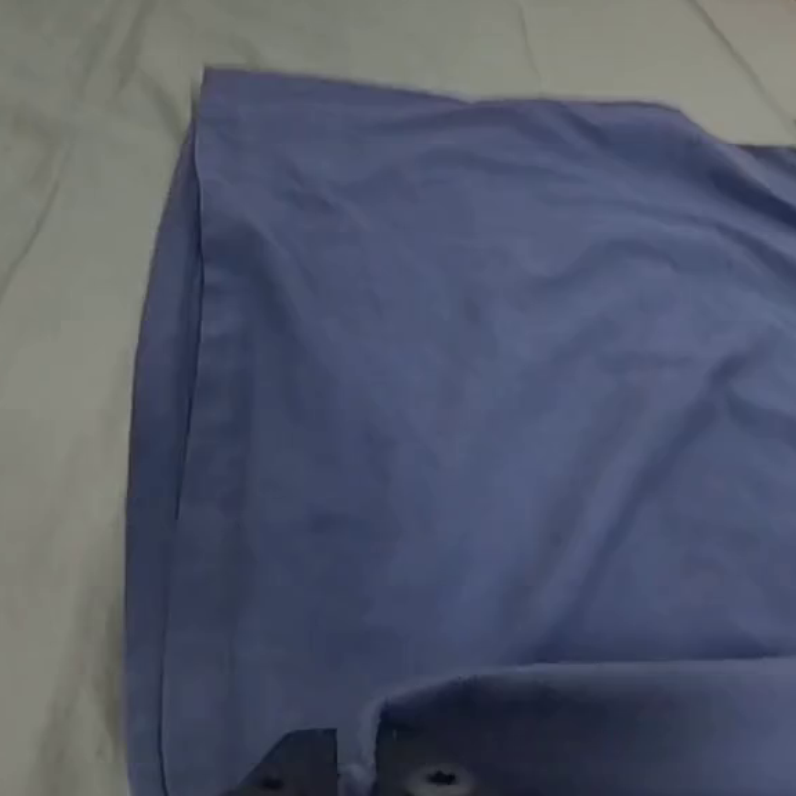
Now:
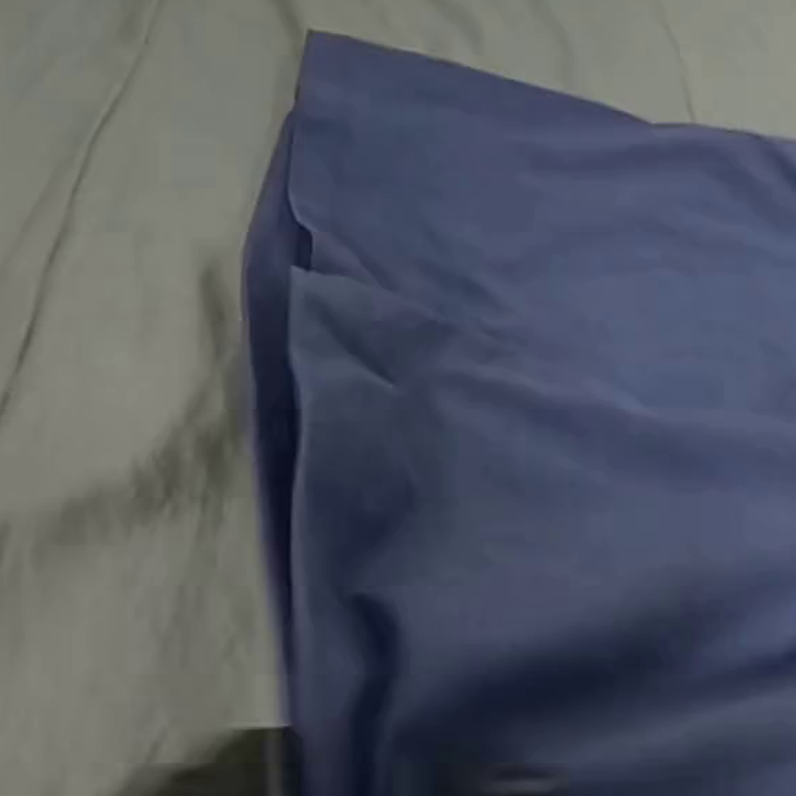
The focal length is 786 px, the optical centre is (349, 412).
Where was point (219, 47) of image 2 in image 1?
[119, 190]
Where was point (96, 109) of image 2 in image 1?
[5, 256]
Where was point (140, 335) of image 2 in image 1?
[37, 467]
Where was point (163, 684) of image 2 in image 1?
[54, 782]
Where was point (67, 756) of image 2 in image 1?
out of view
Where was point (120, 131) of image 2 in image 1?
[26, 276]
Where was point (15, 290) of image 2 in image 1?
out of view
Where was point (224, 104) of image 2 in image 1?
[121, 246]
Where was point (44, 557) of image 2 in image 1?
out of view
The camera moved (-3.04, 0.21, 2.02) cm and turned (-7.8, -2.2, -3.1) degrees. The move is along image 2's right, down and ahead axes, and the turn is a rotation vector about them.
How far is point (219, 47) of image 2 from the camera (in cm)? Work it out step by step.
In image 1: (119, 190)
Lens distortion: too large to triangulate
Depth by eye: about 31.5 cm
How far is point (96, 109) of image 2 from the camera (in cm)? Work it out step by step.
In image 1: (5, 256)
Lens distortion: too large to triangulate
Depth by eye: about 28.4 cm
